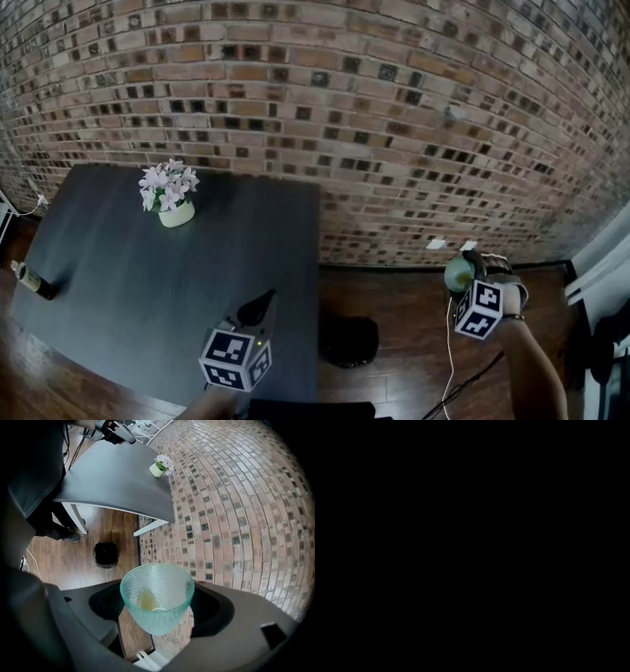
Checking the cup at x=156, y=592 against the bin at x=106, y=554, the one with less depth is the cup.
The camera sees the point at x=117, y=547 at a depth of 96.6 cm.
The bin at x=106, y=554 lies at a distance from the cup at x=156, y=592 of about 92.5 cm.
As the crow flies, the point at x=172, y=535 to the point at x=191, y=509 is 26.8 cm.
